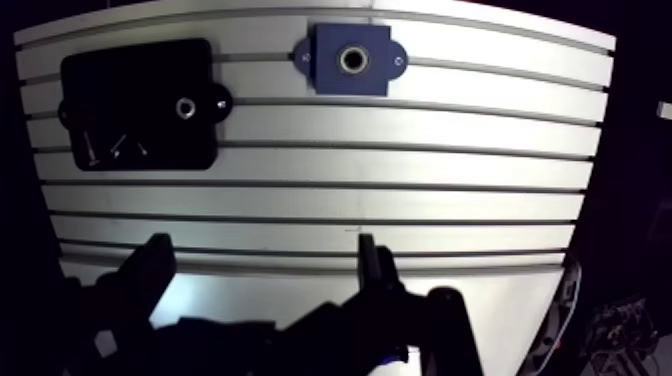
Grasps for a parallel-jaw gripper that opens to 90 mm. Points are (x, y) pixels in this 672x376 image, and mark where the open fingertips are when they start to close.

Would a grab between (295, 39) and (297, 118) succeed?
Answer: No

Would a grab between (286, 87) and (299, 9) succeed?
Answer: No

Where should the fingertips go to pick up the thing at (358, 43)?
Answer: [[339, 98], [341, 16]]

